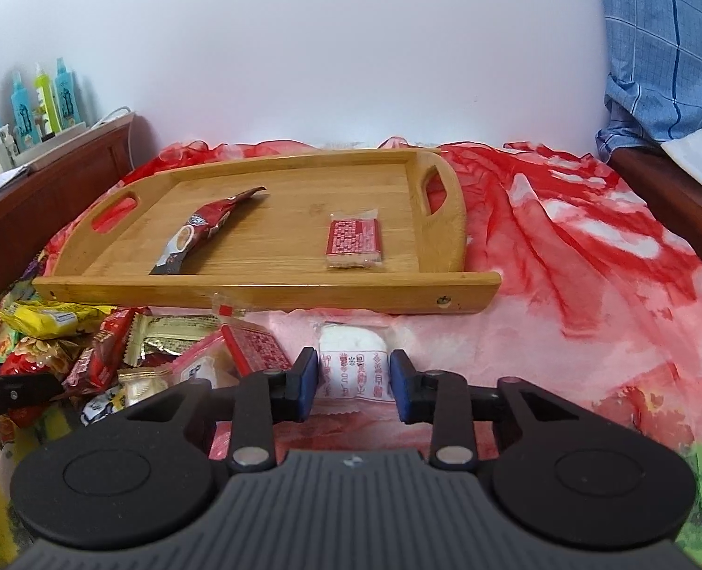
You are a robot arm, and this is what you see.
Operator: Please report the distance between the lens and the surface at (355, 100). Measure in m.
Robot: approximately 0.573 m
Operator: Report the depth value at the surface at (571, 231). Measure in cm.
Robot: approximately 26.8 cm
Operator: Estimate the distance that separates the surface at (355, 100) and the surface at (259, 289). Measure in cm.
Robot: approximately 50.6 cm
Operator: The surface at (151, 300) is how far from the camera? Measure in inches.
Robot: approximately 8.4 in
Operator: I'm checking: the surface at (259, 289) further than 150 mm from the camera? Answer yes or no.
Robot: yes
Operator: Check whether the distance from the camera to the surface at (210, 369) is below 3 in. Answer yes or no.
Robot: no
